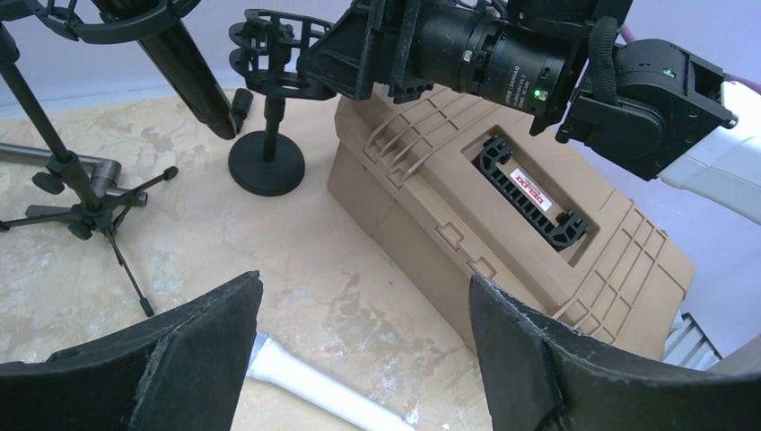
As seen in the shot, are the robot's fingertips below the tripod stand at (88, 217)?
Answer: yes
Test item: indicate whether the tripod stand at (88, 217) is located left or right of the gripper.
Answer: left
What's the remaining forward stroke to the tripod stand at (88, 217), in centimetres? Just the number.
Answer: 19
